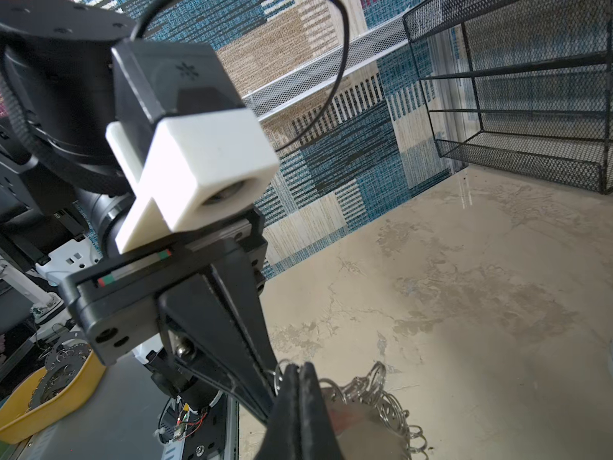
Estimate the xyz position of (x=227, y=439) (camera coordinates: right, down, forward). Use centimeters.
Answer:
(-12.3, 30.2, 39.9)

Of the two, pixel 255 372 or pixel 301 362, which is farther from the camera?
pixel 301 362

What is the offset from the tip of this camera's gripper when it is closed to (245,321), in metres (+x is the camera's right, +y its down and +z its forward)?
(-0.026, -0.008, 0.028)

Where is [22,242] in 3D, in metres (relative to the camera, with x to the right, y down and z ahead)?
(-0.367, 0.015, 0.322)

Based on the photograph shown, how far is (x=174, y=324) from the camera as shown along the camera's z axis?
12.0 cm

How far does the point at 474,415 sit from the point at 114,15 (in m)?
0.46

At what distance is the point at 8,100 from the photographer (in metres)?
0.12

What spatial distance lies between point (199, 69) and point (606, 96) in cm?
63.2

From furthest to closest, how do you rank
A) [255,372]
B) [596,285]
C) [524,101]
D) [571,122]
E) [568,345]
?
[524,101], [571,122], [596,285], [568,345], [255,372]

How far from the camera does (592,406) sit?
26.8 centimetres

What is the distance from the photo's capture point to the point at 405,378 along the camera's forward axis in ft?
1.19

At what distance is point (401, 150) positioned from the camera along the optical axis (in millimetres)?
731

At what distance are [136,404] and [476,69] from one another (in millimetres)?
997

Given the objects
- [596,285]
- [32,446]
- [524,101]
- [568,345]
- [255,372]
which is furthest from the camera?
[32,446]

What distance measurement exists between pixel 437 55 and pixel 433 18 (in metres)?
0.17

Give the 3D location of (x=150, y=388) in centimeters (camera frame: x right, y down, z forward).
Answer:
(-34.0, 32.4, 55.7)

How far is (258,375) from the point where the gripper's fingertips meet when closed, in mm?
30

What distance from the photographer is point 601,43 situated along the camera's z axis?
0.40 m

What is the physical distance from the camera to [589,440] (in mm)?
251

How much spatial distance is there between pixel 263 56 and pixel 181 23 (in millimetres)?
171

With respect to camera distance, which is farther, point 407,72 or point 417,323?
point 407,72

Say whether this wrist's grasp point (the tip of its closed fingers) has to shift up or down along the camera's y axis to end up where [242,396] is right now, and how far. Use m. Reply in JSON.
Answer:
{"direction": "down", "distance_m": 0.025}

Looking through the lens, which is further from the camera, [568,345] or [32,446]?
[32,446]

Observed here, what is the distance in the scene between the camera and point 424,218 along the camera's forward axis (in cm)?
61.7

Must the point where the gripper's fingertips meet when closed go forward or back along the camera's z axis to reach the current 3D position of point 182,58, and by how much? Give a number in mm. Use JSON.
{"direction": "back", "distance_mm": 20}

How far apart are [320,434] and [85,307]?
9.9 cm

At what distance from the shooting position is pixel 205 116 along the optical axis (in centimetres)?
7.1
